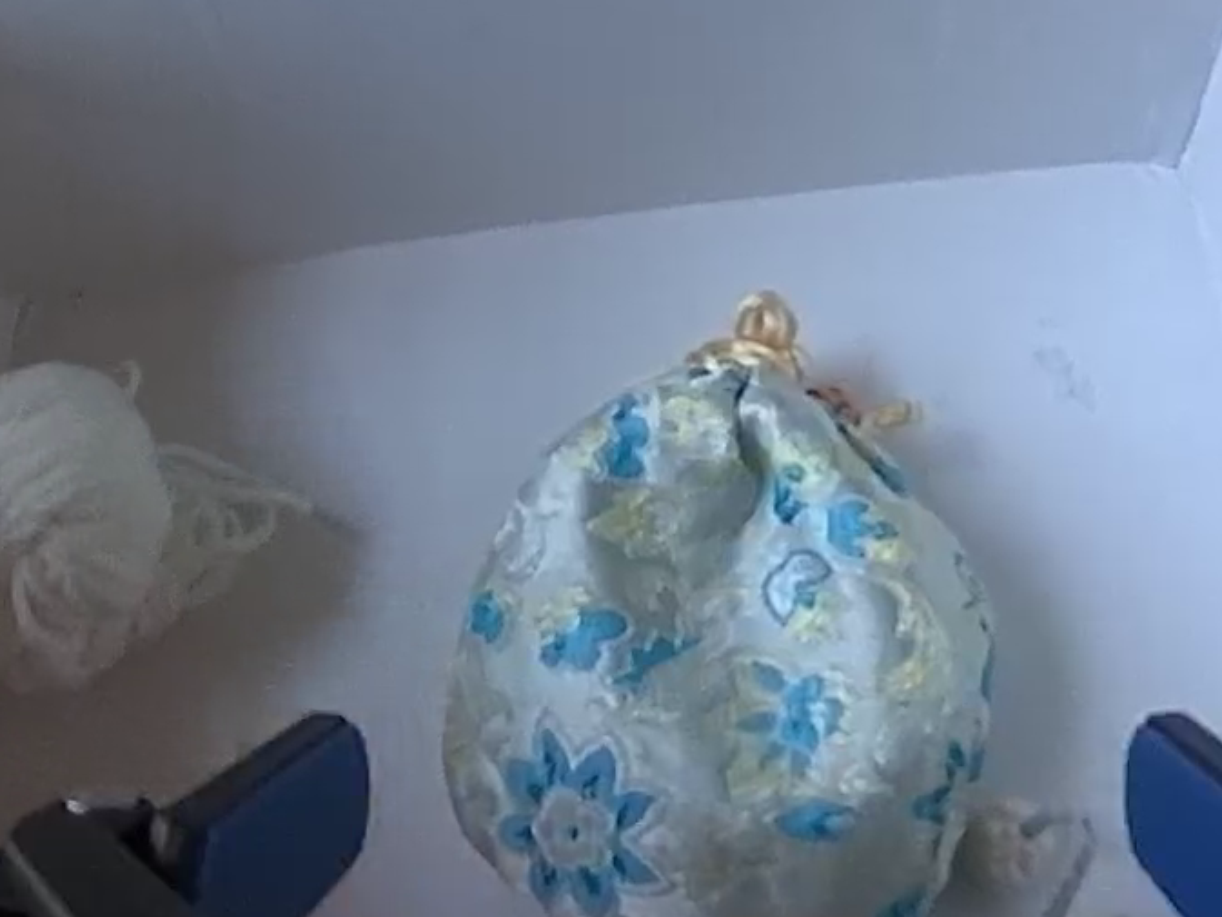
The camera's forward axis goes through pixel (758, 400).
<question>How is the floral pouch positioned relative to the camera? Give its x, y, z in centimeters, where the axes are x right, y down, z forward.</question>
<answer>[-0.6, 3.9, 20.5]</answer>
